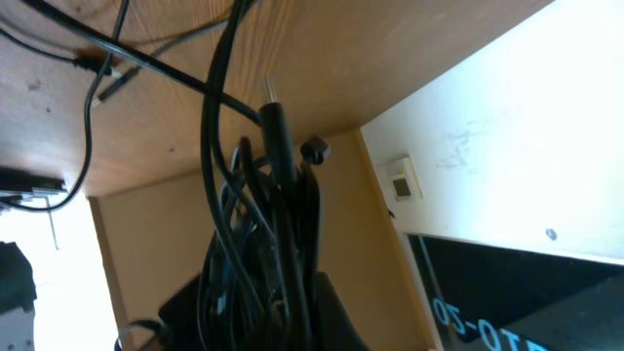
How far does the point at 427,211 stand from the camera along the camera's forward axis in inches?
33.54

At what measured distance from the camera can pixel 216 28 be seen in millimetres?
240

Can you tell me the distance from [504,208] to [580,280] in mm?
159

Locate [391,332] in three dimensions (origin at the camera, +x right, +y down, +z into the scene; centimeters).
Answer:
(25.1, 50.0, 100.5)

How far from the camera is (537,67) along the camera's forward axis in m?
0.459

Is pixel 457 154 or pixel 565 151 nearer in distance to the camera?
pixel 565 151

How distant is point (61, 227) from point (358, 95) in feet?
2.682

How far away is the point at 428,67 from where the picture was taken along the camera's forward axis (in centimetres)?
54.9

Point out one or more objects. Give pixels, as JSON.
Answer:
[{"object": "cables", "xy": [260, 211]}]

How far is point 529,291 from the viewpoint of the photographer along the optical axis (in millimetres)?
626

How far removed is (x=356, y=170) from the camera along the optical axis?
3.452ft

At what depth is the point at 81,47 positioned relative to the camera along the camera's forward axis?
213 millimetres

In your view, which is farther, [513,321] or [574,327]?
[513,321]

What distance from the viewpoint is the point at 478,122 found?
0.594 meters

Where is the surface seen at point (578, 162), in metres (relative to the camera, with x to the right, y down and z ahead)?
(0.379, -0.020, 0.446)

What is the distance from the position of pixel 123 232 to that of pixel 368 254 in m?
0.721

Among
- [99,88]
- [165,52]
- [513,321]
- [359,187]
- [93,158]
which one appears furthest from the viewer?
[359,187]

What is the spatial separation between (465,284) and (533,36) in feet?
2.006
